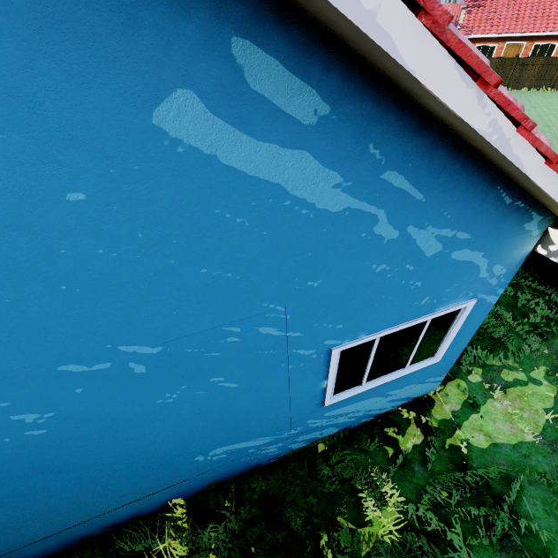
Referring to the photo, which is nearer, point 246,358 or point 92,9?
point 92,9

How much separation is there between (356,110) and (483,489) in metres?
5.84

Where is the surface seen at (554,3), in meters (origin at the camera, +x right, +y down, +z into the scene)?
(26.63, -26.62, 27.43)

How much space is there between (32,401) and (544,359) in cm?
829

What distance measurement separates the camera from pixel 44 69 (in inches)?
41.5

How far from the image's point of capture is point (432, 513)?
168 inches

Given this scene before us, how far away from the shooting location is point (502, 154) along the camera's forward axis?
5.71 ft

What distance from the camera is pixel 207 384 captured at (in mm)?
2708

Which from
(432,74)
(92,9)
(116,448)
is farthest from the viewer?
(116,448)

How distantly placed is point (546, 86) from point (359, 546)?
36812 mm

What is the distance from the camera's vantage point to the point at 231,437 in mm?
3652

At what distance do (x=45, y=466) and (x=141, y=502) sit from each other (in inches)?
77.4

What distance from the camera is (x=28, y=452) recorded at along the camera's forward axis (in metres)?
2.43

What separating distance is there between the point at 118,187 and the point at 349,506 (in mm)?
5370

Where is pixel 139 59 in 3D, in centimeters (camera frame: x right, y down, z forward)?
(-56, -87, 113)

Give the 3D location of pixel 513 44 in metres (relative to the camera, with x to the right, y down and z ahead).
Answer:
(23.60, -23.59, 28.58)

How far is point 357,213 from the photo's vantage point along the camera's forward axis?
201 centimetres

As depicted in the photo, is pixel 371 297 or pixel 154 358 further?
pixel 371 297

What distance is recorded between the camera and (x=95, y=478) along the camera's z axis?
3.12 m

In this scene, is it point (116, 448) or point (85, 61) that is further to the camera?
point (116, 448)

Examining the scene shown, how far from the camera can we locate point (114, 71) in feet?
3.69

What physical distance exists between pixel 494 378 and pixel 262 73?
22.8 ft

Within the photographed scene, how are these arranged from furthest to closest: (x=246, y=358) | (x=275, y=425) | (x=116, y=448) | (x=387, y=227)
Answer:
(x=275, y=425), (x=116, y=448), (x=246, y=358), (x=387, y=227)
